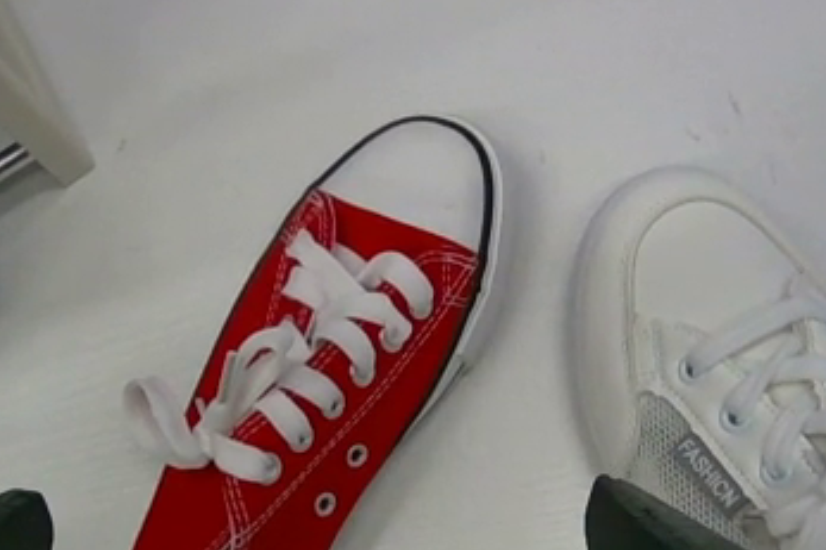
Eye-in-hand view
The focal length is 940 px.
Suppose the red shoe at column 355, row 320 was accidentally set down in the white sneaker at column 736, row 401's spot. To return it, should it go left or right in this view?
Left
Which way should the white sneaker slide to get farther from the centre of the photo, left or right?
Right
